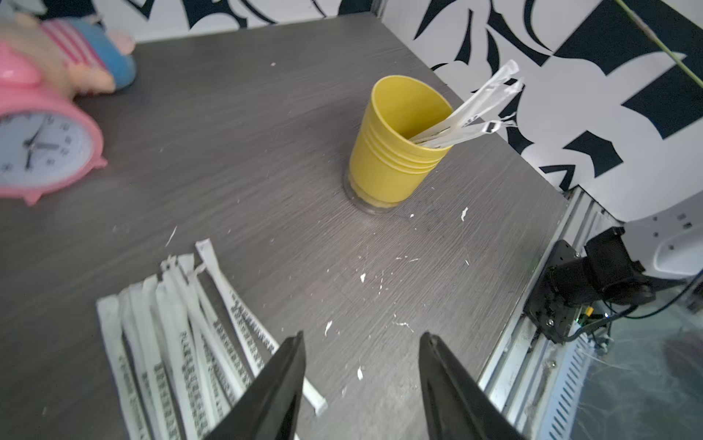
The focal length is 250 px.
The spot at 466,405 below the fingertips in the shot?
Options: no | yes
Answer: yes
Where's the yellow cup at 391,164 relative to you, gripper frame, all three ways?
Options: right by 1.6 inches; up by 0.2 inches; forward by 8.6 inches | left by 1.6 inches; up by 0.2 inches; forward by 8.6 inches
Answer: right by 1.6 inches; up by 0.2 inches; forward by 8.6 inches
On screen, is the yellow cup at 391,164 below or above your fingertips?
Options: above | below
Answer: above
